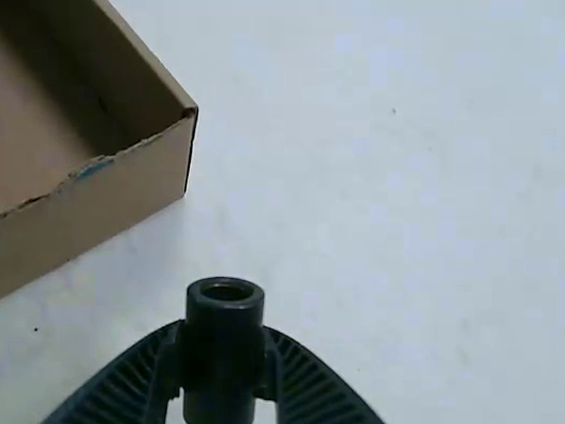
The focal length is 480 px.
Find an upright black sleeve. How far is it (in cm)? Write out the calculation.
Position in the image: (224, 311)
Endpoints: (183, 357), (265, 357)
Size in the image = 265 - 183 = 82 px
True size: about 2.1 cm
Distance from the camera = focal length * true size / size in the image = 480 * 2.1 / 82 = 12.3 cm
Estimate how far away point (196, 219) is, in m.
0.204
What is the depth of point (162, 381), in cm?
11.3
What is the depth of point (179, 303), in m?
0.188
